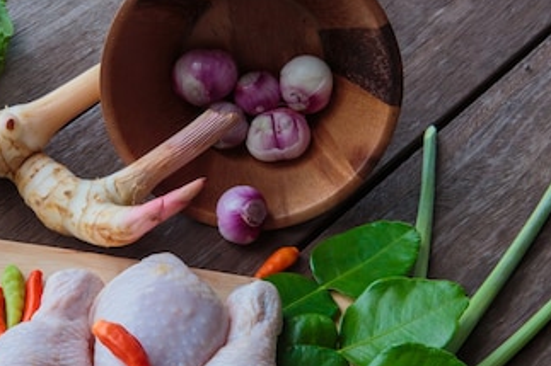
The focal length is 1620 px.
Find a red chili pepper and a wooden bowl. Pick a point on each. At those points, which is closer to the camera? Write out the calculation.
Red chili pepper: pixel (127, 353), depth ≈ 81.1 cm
Wooden bowl: pixel (258, 36), depth ≈ 92.4 cm
Depths: 81.1 < 92.4
Answer: red chili pepper
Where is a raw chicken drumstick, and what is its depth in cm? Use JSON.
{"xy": [173, 365], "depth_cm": 82.1}
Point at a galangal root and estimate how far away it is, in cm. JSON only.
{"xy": [63, 188], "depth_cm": 89.7}
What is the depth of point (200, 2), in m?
0.90
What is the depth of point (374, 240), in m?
0.88
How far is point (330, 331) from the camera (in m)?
0.86
